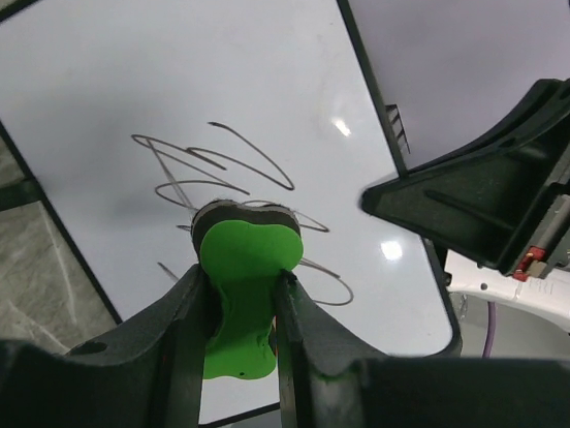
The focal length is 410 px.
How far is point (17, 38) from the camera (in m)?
0.230
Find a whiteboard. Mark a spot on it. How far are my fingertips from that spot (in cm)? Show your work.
Where the fingertips would meet: pixel (244, 275), depth ≈ 14.9 cm
Whiteboard: pixel (238, 68), depth ≈ 22.3 cm
Ahead = object depth - fingertip depth = 22.3 - 14.9 = 7.4 cm
Right of the fingertips ≈ -0.7 cm
Down from the fingertips ≈ -10.5 cm
Total distance = sqrt(ahead^2 + right^2 + down^2) = sqrt(7.4^2 + (-0.7)^2 + (-10.5)^2) = 12.9 cm
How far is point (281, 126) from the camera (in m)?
0.229
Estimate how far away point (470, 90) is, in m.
0.567
